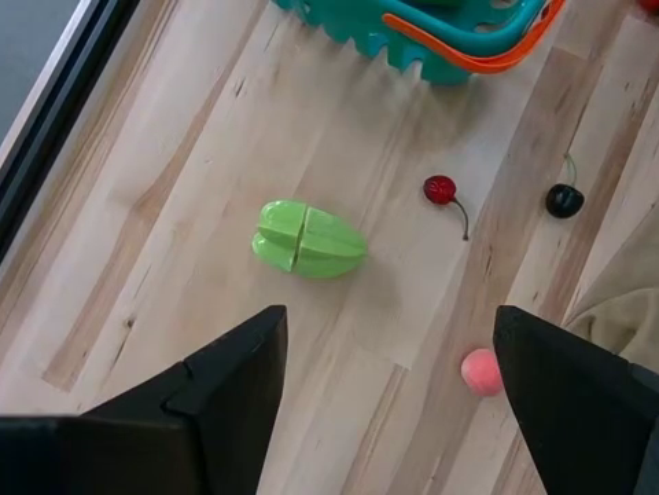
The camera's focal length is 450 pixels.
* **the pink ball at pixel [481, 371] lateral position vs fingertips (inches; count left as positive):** -2.8
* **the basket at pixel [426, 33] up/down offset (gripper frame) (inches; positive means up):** 3.5
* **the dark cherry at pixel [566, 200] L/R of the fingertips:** right
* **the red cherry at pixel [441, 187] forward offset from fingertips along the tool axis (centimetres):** 22.5
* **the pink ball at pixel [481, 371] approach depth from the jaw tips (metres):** 0.160
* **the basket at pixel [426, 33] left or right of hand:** right
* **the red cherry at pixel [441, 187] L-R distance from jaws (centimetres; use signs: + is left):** -4.8
